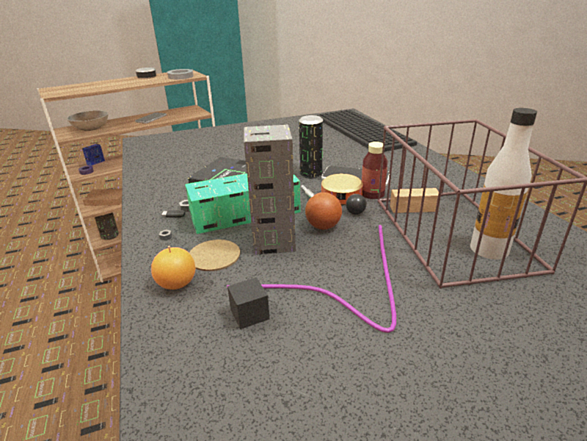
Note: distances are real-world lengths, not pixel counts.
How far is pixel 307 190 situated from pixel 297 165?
0.166 metres

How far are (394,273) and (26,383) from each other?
149.7 cm

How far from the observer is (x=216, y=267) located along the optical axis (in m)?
0.652

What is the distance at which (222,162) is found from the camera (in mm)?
1006

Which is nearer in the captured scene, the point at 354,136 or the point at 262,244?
the point at 262,244

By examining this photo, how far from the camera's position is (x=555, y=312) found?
1.809ft

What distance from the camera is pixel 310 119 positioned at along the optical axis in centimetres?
89.2

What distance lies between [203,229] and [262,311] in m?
0.262

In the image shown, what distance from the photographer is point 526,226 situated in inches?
29.18

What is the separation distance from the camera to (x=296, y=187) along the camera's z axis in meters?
0.778

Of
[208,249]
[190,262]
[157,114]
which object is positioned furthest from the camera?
[157,114]

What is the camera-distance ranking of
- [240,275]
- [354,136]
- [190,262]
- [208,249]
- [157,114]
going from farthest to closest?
[157,114] > [354,136] > [208,249] > [240,275] > [190,262]

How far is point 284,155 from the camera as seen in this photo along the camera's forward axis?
0.604m

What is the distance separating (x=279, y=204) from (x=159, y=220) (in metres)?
0.283

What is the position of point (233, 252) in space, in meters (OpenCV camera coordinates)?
(-0.101, 0.054, 0.688)

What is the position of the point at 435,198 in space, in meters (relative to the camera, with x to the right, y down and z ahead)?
(0.271, -0.043, 0.781)

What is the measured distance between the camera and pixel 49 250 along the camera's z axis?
7.328 ft

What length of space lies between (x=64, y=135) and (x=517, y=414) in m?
1.831

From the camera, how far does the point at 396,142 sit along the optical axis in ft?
3.584

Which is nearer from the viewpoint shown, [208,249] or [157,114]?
[208,249]

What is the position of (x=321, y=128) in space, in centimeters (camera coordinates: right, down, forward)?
(6.2, -20.0, 89.8)

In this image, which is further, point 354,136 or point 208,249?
point 354,136

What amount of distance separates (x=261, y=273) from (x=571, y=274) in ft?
1.547
